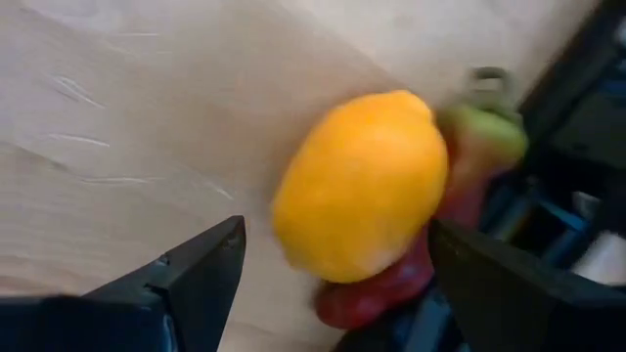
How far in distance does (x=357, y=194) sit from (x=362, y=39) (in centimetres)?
6.2

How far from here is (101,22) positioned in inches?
4.09

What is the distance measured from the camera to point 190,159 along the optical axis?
0.414ft

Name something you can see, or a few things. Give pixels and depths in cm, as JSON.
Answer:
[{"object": "lemon", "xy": [360, 184], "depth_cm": 9.7}, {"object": "red pepper", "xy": [392, 284], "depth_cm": 12.6}]

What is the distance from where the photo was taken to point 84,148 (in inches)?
4.63

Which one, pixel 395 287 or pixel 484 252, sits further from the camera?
pixel 395 287

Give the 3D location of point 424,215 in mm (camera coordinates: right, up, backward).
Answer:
(36, -12, -104)

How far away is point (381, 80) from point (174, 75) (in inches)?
3.09

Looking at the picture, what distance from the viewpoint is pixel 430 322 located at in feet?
0.391

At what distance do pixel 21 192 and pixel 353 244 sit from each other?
4.96 inches

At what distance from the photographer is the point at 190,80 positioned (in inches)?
4.55

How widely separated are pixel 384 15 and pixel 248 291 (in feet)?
0.444

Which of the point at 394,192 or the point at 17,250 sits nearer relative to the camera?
the point at 394,192

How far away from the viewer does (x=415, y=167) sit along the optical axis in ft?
0.321

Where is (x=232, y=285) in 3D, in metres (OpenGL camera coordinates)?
(-0.024, -0.031, -0.092)

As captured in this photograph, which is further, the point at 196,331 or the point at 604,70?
the point at 604,70

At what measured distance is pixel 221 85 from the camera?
0.118 metres

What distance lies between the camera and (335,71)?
0.404 feet
